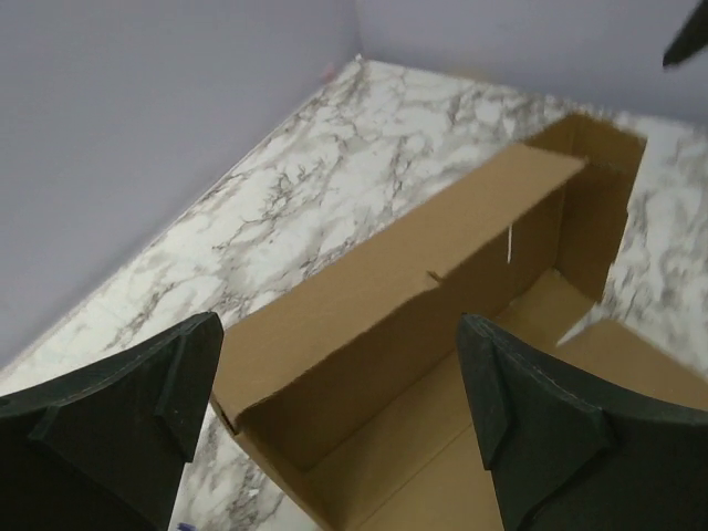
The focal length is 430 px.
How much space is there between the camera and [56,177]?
1.422ft

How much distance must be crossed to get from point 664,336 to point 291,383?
0.35 metres

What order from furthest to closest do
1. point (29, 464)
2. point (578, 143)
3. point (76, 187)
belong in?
1. point (76, 187)
2. point (578, 143)
3. point (29, 464)

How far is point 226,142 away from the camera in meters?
0.60

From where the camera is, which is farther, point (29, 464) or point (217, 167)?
point (217, 167)

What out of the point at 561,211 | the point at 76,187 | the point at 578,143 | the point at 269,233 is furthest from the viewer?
the point at 269,233

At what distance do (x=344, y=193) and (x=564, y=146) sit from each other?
29.1 cm

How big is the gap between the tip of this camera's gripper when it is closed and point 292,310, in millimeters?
120

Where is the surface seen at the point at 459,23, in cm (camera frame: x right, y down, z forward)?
(16.0, -38.7, 67.4)

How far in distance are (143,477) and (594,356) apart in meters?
0.39

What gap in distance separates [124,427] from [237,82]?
578mm

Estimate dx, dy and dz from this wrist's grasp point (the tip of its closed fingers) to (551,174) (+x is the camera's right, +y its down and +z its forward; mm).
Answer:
(136, -83, 138)

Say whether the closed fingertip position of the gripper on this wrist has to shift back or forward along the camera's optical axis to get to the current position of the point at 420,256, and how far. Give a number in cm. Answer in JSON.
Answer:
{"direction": "forward", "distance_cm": 12.0}

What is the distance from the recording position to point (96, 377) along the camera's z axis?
0.292ft

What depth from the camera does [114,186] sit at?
488 mm

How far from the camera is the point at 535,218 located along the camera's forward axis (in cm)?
38.4

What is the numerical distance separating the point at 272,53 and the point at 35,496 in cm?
64.7

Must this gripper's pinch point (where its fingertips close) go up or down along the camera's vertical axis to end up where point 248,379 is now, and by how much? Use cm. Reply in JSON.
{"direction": "down", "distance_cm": 4.1}

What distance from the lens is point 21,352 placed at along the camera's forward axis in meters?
0.46

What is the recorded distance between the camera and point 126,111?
1.538 ft

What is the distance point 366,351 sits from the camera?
32.4 centimetres

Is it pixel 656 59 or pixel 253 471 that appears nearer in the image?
pixel 253 471

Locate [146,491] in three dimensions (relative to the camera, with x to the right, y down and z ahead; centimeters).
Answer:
(-4.8, 5.1, 9.8)

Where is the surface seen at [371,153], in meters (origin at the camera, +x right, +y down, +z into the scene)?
(0.019, -0.167, 0.614)

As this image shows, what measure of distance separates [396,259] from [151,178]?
1.262 ft

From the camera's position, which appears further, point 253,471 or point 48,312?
point 48,312

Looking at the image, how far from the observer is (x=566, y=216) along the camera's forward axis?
40.1 centimetres
